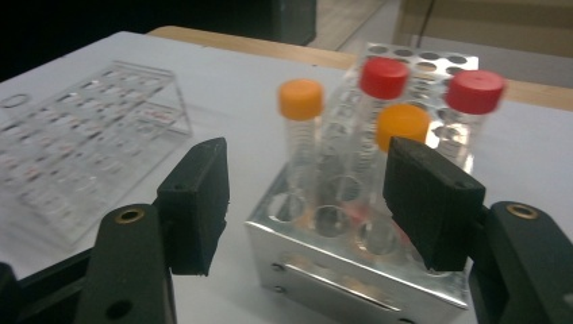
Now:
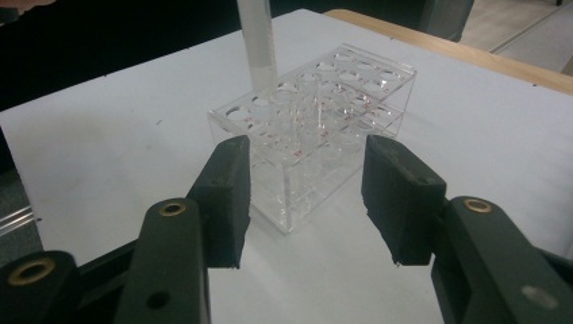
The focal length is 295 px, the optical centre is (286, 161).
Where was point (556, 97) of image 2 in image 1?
[327, 72]
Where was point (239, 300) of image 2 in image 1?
out of view
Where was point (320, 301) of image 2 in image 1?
hidden
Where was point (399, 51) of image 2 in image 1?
[209, 57]
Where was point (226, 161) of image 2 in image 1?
on the gripper
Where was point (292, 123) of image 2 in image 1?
[37, 145]
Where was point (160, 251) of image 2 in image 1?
on the gripper
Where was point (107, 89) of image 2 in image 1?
out of view
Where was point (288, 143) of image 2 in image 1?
[25, 165]
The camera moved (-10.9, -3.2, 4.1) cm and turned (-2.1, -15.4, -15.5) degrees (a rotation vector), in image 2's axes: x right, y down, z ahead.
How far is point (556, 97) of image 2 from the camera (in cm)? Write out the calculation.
In image 1: (327, 72)
Lens distortion: small
Corrected for the turn = (327, 72) rotated by (2.1, 15.4, 15.5) degrees = (440, 79)
Parallax in x = 440 - 556 = -116 px
Pixels from centre = 440 - 286 = 154 px
Depth = (focal length × move right - pixels from centre × move ahead) / parallax = (295 × (-10.9) - 154 × 4.1) / (-116) = (-3215.5 - 631.4) / (-116) = -3846.9 / (-116) = 33.2 cm
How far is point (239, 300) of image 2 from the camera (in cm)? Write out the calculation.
In image 1: out of view, so can't triangulate
Estimated depth ≈ 18.6 cm
